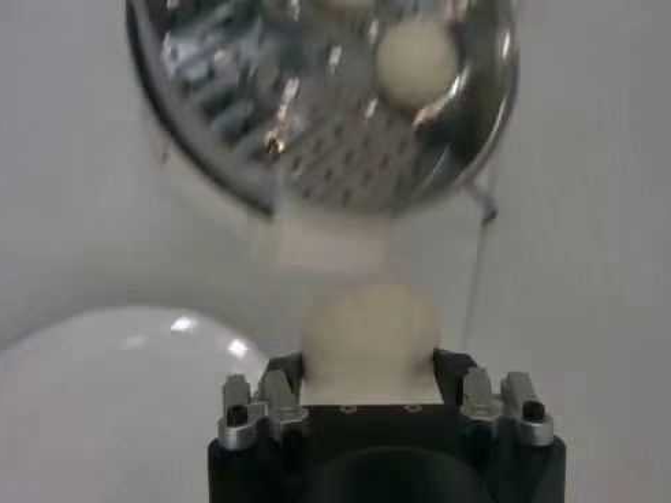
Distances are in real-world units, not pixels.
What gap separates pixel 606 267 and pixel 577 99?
0.735 ft

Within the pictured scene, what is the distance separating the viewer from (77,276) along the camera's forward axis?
16.63 inches

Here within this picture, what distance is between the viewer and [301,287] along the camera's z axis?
0.503 metres

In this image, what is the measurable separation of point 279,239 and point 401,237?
0.287 m

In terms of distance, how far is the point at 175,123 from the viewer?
318 mm

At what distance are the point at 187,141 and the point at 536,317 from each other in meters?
0.408

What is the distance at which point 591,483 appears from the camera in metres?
0.412

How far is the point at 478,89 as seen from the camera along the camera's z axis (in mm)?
396

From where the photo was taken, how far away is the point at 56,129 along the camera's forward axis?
1.410 ft

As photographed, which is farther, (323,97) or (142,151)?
(142,151)

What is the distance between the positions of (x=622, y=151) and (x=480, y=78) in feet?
0.696

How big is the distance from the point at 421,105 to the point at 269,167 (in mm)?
151

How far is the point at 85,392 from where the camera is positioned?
0.407m

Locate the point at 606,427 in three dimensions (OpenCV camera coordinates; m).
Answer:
(0.265, 0.171, 0.425)

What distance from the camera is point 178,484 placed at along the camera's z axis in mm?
431

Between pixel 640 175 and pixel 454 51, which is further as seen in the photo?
pixel 640 175

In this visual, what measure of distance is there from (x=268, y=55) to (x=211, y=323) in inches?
9.71

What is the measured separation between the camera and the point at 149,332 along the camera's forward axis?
0.423m

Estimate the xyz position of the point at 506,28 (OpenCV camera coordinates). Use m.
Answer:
(0.148, -0.193, 0.385)

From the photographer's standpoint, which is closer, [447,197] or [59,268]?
[447,197]

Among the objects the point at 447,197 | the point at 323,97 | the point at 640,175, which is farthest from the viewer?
the point at 640,175

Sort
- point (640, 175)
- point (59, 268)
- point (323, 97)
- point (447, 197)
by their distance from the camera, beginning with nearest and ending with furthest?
point (447, 197), point (323, 97), point (59, 268), point (640, 175)

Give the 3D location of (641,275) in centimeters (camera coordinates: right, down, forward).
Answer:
(31.4, 2.4, 44.8)
